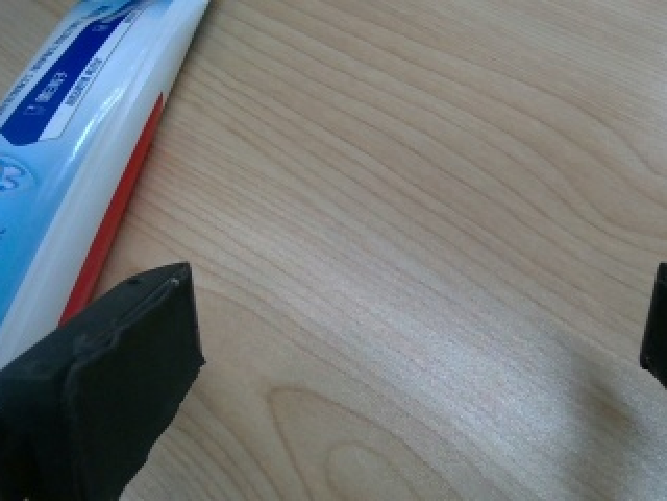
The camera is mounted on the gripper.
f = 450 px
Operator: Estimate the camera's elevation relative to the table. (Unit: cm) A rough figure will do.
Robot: The camera is at 11 cm.
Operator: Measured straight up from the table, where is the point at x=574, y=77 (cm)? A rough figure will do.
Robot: It's 0 cm up.
